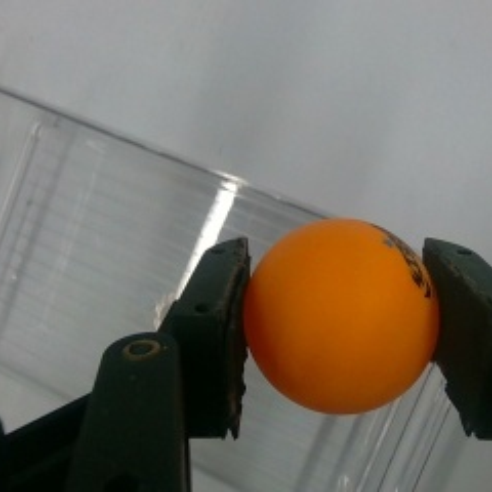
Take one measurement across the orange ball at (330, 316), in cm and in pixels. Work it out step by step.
Physical size ≈ 3.3 cm
Edges: (244, 316), (437, 316)
Size in the image = 437 - 244 = 193 px
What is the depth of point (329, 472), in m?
0.236
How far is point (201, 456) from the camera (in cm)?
24.8
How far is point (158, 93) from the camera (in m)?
0.256
